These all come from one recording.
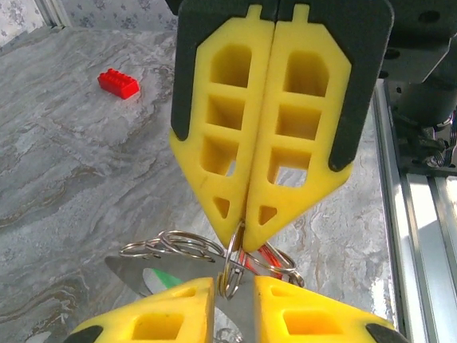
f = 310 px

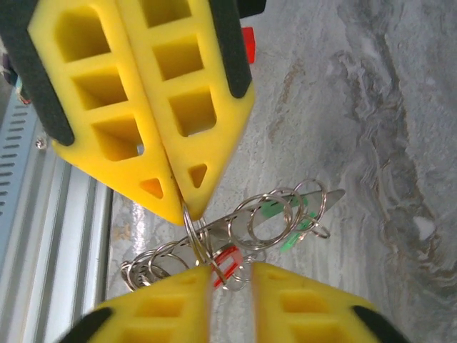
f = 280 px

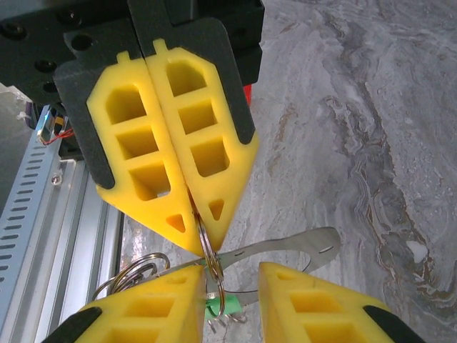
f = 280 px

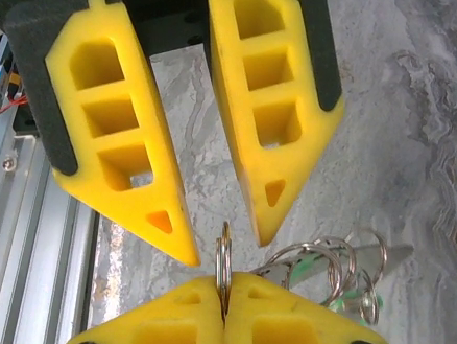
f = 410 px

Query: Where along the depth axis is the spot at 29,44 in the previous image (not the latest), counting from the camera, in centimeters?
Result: 8.7cm
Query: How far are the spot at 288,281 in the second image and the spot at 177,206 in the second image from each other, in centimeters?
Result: 3.7cm
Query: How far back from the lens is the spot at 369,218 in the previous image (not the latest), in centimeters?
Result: 29.1cm
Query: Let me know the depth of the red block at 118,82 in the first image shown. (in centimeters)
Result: 48.9cm
